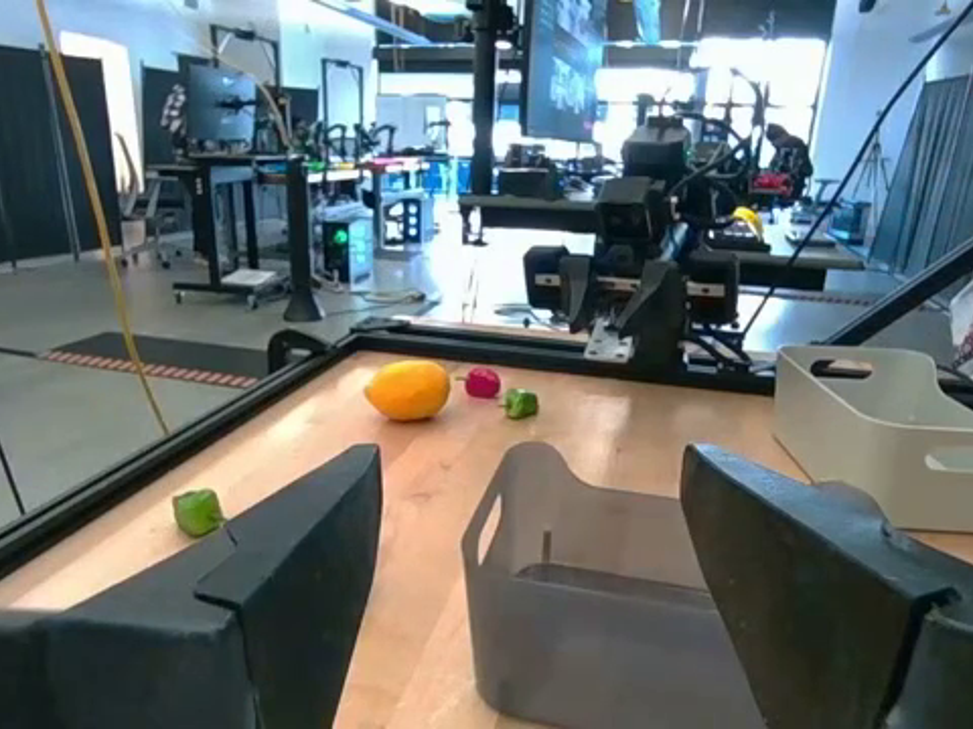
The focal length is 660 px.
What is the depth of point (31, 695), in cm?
3.5
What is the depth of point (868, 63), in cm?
432.5
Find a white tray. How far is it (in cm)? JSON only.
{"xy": [878, 434], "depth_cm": 44.1}
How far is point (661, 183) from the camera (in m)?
0.561
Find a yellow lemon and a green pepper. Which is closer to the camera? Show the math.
Yellow lemon: at (410, 387), depth ≈ 60.7 cm
Green pepper: at (197, 509), depth ≈ 42.7 cm
Depths: 42.7 < 60.7
Closer: green pepper
